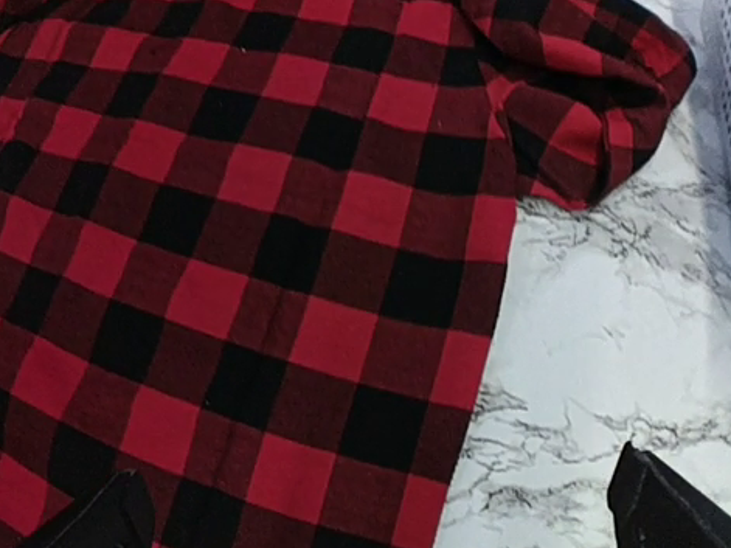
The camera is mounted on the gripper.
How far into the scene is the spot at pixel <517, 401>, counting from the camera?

27.5 cm

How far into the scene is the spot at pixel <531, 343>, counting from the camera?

28.5 cm

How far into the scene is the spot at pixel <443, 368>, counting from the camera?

27.8 cm

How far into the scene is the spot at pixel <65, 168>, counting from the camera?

33.3 cm

